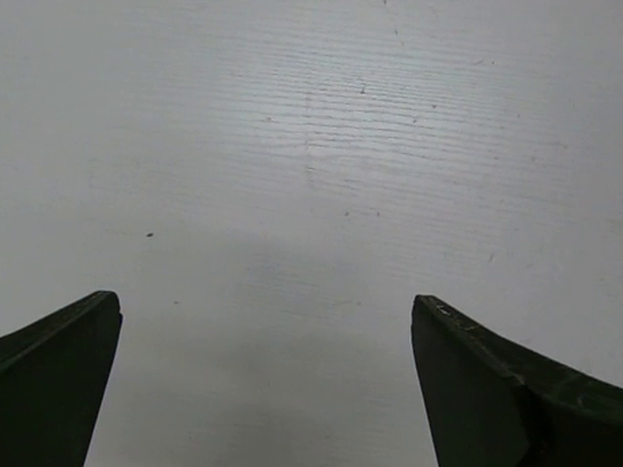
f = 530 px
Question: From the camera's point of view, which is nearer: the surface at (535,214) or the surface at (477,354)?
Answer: the surface at (477,354)

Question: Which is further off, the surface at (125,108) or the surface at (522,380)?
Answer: I think the surface at (125,108).

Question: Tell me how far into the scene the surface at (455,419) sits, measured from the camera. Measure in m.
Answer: 0.112 meters or so.

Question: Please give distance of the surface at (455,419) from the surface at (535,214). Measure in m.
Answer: 0.235 meters or so.

